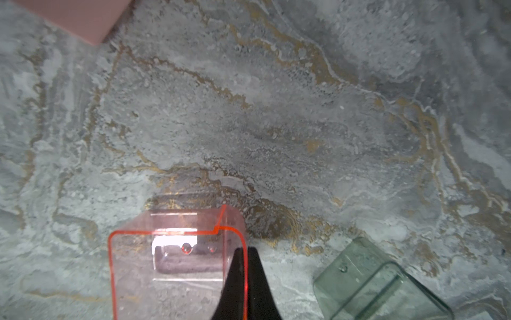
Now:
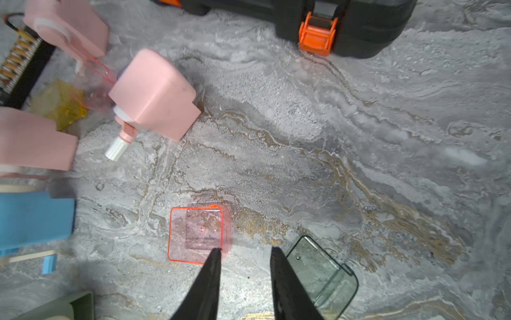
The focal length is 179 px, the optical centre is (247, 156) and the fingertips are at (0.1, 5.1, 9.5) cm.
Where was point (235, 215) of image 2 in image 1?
[246, 212]
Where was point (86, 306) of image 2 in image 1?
out of view
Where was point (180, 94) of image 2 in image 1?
out of view
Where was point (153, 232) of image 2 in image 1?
[70, 248]
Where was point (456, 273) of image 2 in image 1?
out of view
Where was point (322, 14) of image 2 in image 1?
out of view
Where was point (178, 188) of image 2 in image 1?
[116, 162]
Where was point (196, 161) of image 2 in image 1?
[154, 103]
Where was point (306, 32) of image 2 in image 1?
out of view
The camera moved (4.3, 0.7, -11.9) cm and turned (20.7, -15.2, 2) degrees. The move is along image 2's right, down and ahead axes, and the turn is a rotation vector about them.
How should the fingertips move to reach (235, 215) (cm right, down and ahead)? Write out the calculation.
Match in image 1: (246, 212)
Lens distortion: small
With the camera's turn undone = (246, 212) rotated by (-20.7, 15.2, -2) degrees = (304, 300)
Shift in y = 300 - 215 = 85 px
Pixels from centre = 300 - 156 = 144 px
Depth = (focal length · move down - pixels from centre · move ahead) / shift = (179 · 0.7 - 144 · (-11.9)) / 85 = (125.3 - (-1713.6)) / 85 = 1838.9 / 85 = 21.6 cm
Right of the camera ≈ -1.5 cm
Down from the camera ≈ 6.6 cm
Offset = (right, down, depth) - fingertips = (-1.5, 6.6, 21.6) - (0.1, 5.1, 9.5) = (-1.6, 1.5, 12.1) cm
Between the fingers? no
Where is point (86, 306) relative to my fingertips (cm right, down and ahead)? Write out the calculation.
Match in image 1: out of view, so can't triangulate
Depth ≈ 21.4 cm
Right of the camera ≈ -19.4 cm
Down from the camera ≈ 16.7 cm
Offset = (right, down, depth) - fingertips = (-19.4, 16.7, 21.4) - (0.1, 5.1, 9.5) = (-19.5, 11.6, 11.9) cm
Between the fingers? no
